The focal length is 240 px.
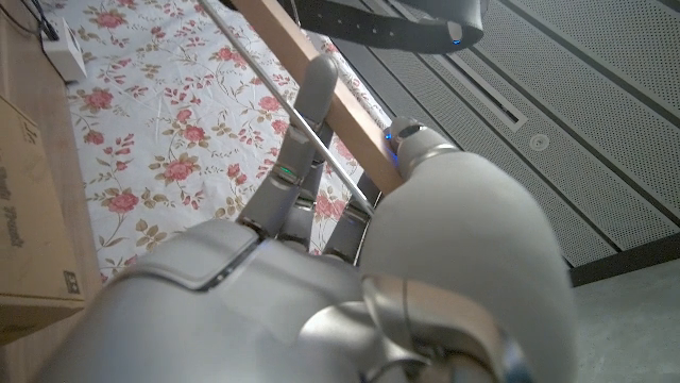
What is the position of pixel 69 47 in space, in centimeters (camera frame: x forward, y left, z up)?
(58.7, 68.2, 34.8)

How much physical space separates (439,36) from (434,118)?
1295mm

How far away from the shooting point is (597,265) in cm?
108.0

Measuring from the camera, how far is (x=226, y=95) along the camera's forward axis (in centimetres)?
70.7

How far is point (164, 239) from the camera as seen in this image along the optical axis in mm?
481

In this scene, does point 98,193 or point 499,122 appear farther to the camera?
point 499,122

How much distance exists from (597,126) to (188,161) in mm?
1449

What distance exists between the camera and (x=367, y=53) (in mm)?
1730

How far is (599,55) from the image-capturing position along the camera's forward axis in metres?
0.880

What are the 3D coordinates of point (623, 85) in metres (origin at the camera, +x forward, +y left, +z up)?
(0.859, -1.012, 0.381)

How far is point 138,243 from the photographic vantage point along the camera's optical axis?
1.529ft

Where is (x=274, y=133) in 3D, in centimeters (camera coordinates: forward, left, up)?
(68.7, 20.3, 17.7)

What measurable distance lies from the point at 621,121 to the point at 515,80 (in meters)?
0.404

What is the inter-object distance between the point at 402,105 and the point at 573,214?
1092 millimetres

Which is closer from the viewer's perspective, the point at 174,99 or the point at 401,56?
the point at 174,99

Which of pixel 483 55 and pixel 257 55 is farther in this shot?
pixel 483 55

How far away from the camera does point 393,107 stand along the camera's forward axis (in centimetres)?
172.5

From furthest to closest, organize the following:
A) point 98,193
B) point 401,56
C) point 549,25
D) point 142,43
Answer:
1. point 401,56
2. point 549,25
3. point 142,43
4. point 98,193

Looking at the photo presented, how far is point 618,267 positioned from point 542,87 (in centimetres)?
79.1

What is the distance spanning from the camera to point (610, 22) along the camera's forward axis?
0.837m

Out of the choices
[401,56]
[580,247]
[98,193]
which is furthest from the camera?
[401,56]

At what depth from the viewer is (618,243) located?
39.51 inches

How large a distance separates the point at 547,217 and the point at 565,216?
70 mm
